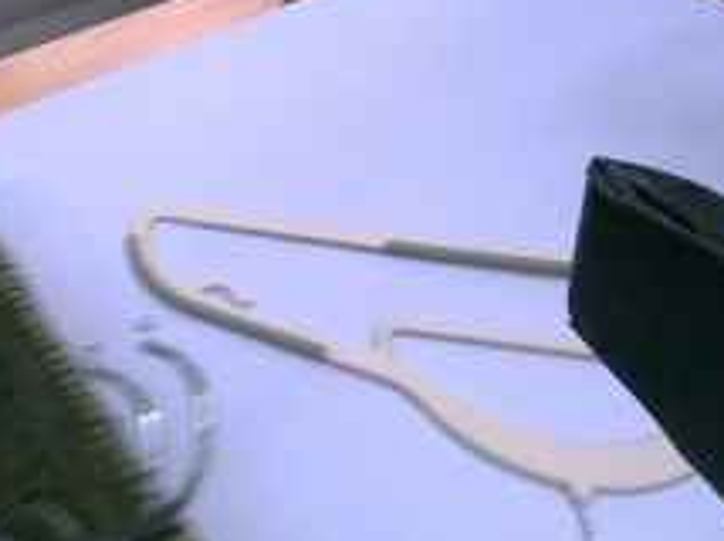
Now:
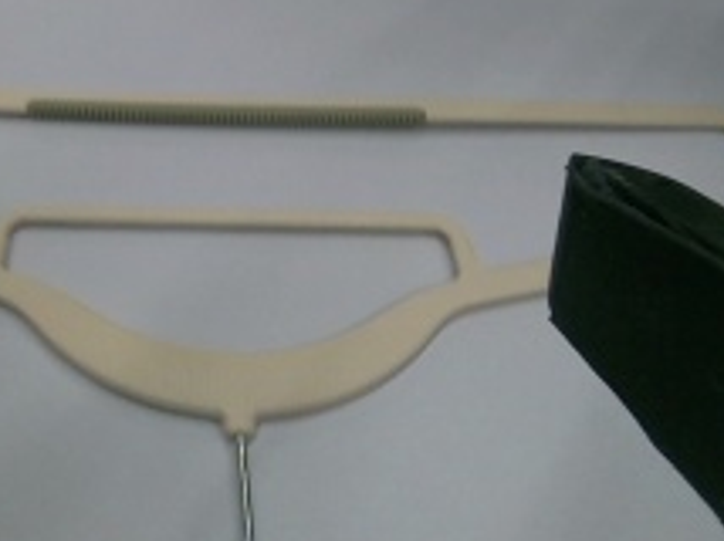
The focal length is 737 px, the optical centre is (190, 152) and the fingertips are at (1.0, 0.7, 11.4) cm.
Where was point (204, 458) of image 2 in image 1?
[557, 514]
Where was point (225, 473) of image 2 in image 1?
[573, 526]
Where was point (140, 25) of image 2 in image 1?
[453, 185]
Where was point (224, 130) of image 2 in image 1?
[532, 275]
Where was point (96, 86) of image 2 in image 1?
[430, 232]
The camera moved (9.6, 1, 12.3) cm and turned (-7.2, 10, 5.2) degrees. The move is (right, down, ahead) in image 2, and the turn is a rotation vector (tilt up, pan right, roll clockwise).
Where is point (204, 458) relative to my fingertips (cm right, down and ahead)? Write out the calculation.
In image 1: (557, 514)
Lens distortion: small
Corrected for the turn = (557, 514) rotated by (7.2, -10, -5.2) degrees = (418, 361)
Disparity in x = 418 − 204 = 214 px
Pixels from centre = 418 − 190 = 228 px
Depth = (focal length × move right − pixels from centre × move ahead) ÷ disparity = (737 × 9.6 − 228 × 12.3) ÷ 214 = (7075.2 − 2804.4) ÷ 214 = 4270.8 ÷ 214 = 20.0 cm
Right of the camera = (x − centre x) × depth ÷ focal length = (204 − 190) × 20.0 ÷ 737 = 0.4 cm
Down from the camera = (y − centre y) × depth ÷ focal length = (458 − 152) × 20.0 ÷ 737 = 8.3 cm
From the fingertips = (right, down, depth) − fingertips = (0.4, 8.3, 20.0) − (1.0, 0.7, 11.4) = (-0.6, 7.6, 8.6) cm
Between the fingers? no
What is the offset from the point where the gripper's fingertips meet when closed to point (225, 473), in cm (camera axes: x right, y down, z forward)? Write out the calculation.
In image 1: (573, 526)
Lens distortion: small
Corrected for the turn = (573, 526) rotated by (7.2, -10, -5.2) degrees = (432, 369)
Disparity in x = 432 − 225 = 207 px
Pixels from centre = 432 − 190 = 242 px
Depth = (focal length × move right − pixels from centre × move ahead) ÷ disparity = (737 × 9.6 − 242 × 12.3) ÷ 207 = (7075.2 − 2976.6) ÷ 207 = 4098.6 ÷ 207 = 19.8 cm
Right of the camera = (x − centre x) × depth ÷ focal length = (225 − 190) × 19.8 ÷ 737 = 0.9 cm
Down from the camera = (y − centre y) × depth ÷ focal length = (473 − 152) × 19.8 ÷ 737 = 8.6 cm
From the fingertips = (right, down, depth) − fingertips = (0.9, 8.6, 19.8) − (1.0, 0.7, 11.4) = (-0.1, 7.9, 8.4) cm
Between the fingers? no
